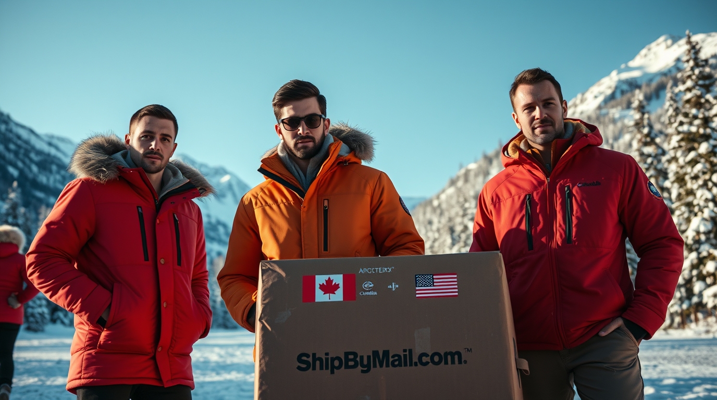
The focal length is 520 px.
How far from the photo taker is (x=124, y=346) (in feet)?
10.8

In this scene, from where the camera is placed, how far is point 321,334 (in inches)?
94.7

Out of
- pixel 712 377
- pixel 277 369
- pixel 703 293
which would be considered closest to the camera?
pixel 277 369

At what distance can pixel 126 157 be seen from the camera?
12.8 ft

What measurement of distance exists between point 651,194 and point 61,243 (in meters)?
3.69

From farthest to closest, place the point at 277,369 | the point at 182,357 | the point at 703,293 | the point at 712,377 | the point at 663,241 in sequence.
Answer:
the point at 703,293 > the point at 712,377 > the point at 182,357 > the point at 663,241 > the point at 277,369

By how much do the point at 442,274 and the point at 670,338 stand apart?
2243 cm

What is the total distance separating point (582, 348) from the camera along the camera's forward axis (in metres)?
3.03

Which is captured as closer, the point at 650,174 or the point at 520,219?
the point at 520,219

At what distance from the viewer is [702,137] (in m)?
23.5

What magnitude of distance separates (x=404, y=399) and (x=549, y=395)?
1.29 metres

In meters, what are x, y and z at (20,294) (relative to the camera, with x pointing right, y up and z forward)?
(-4.87, -1.36, 7.55)

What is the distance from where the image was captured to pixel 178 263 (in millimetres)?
3752

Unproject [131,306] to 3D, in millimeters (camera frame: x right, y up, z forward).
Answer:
(-1450, -679, 3340)

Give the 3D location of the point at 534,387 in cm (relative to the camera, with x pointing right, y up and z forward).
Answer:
(107, -114, 317)

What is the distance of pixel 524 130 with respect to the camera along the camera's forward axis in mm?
3543

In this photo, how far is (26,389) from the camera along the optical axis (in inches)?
357

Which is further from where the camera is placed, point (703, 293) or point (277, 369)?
point (703, 293)

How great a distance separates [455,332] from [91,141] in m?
3.04

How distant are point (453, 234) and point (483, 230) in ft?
179

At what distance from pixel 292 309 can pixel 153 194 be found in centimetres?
184

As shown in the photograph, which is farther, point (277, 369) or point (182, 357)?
point (182, 357)

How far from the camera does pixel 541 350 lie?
124 inches
